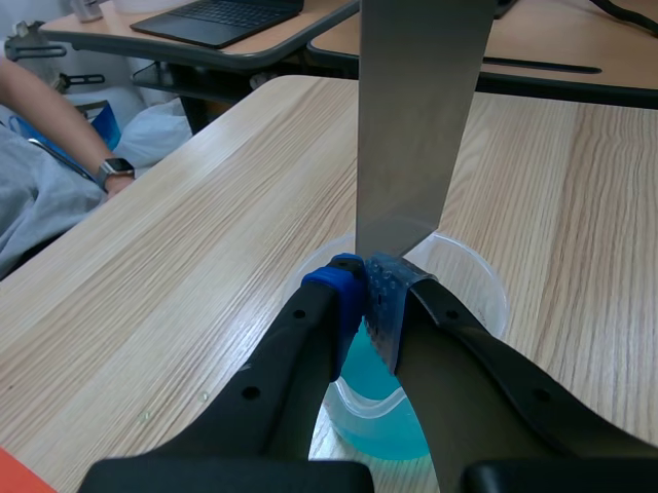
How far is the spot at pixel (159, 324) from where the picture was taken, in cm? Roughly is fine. 28
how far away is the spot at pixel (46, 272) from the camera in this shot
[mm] 335
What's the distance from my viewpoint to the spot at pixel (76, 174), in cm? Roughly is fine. 70
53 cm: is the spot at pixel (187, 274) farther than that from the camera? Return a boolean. False
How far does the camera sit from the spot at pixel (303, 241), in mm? 330
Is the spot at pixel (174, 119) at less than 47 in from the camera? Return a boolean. False
